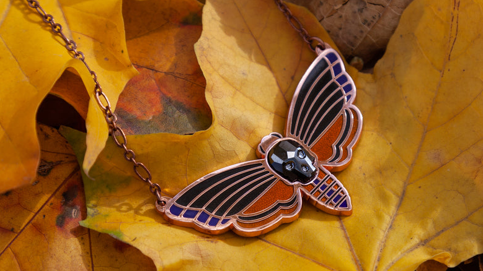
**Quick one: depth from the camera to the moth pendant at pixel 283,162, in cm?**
15.2 cm

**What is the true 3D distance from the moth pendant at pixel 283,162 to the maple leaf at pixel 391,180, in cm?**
2.3 cm

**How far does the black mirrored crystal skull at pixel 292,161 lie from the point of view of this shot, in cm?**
15.2 cm

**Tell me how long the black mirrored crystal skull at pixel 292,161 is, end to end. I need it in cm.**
1.1 cm

